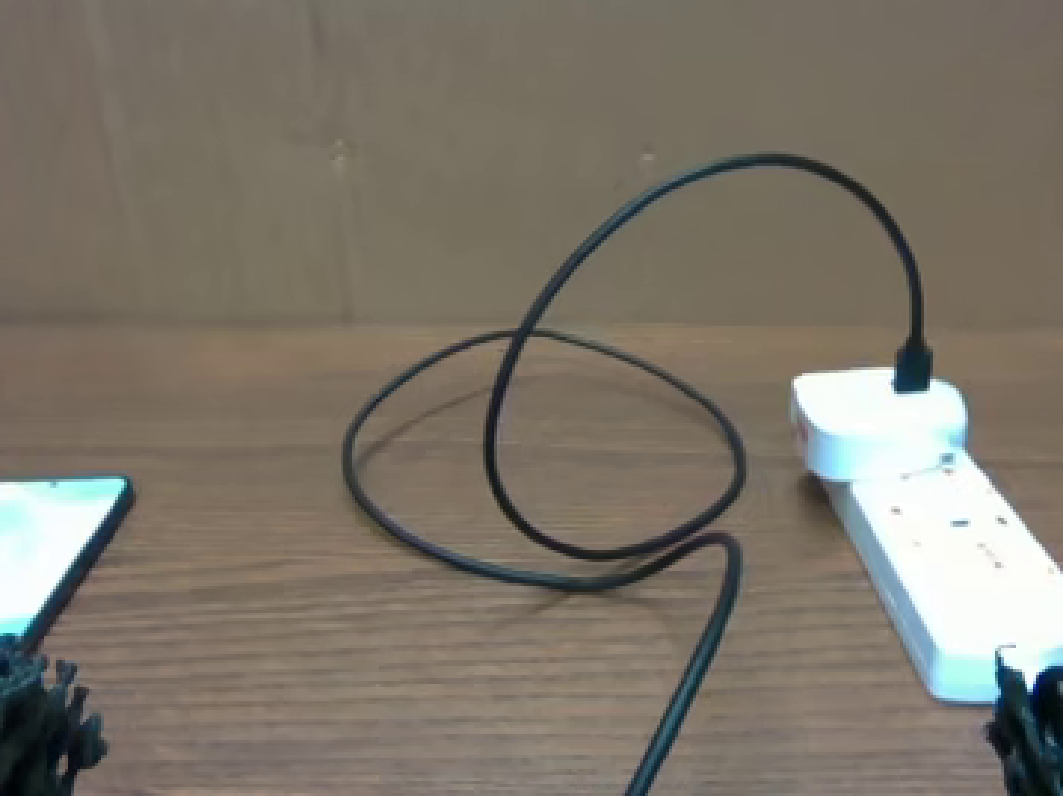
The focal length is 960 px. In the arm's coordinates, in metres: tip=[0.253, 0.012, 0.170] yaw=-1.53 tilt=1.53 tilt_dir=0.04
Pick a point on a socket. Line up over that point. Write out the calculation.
Socket: pixel (943, 534)
Going straight down, the gripper lands: below the image
Gap right in the image: about 0.146 m
Gap up in the image: about 0.239 m
Image right, in the arm's axes = (cos(yaw), sin(yaw)) = (cos(-1.53), sin(-1.53)) = (0.041, -0.999)
Image up, in the arm's axes = (-sin(yaw), cos(yaw)) = (0.999, 0.041)
Move = gap right * image right + gap up * image up = 0.146 * (0.041, -0.999) + 0.239 * (0.999, 0.041) = (0.245, -0.136) m
Goal = tip + move = (0.253, 0.012) + (0.245, -0.136) = (0.498, -0.124) m
Length of the move = sqrt(0.245^2 + (-0.136)^2) = 0.280 m
Lined up to begin with (within 0.02 m)? 0.280 >= 0.02, so no
